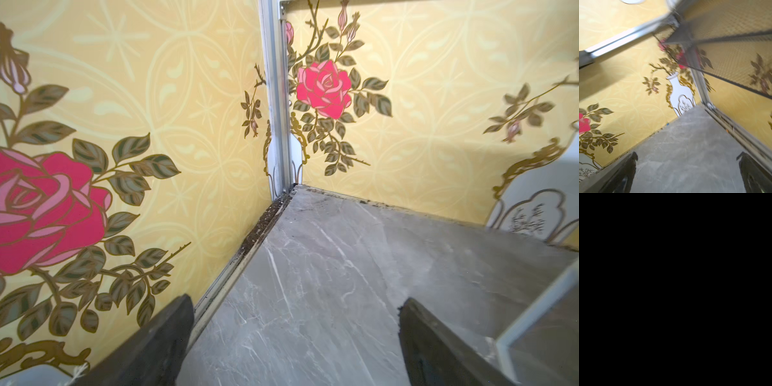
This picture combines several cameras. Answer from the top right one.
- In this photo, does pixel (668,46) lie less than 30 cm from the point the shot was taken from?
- No.
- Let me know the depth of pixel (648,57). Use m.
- About 0.461 m.
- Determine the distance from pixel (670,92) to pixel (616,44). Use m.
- About 0.271 m.
